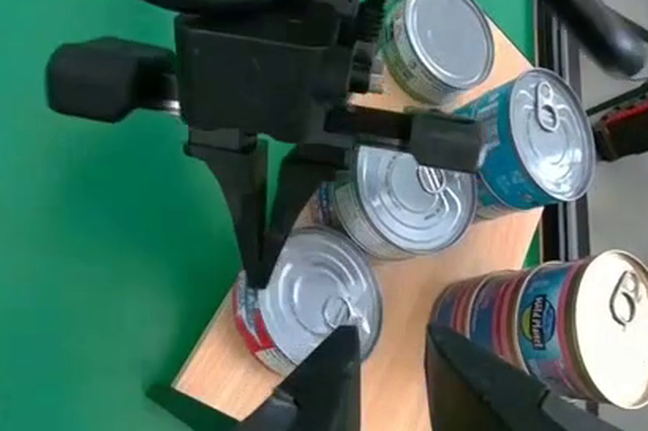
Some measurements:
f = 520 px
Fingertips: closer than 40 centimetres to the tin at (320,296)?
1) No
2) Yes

2)

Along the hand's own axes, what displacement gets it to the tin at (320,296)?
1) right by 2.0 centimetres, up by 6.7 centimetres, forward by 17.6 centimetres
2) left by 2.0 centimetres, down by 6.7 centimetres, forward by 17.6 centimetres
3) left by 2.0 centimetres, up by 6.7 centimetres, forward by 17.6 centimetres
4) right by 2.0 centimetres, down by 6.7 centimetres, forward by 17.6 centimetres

2)

